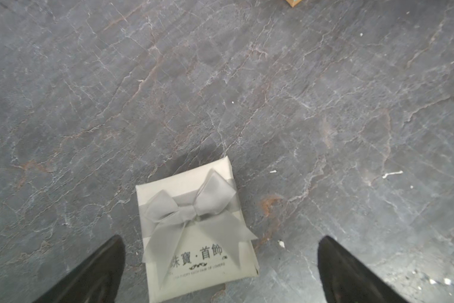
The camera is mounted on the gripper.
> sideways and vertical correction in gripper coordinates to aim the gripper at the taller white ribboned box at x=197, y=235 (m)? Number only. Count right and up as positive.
-0.017, -0.032
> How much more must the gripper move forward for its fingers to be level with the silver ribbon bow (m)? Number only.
0.029
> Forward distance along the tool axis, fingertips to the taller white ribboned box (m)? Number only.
0.026
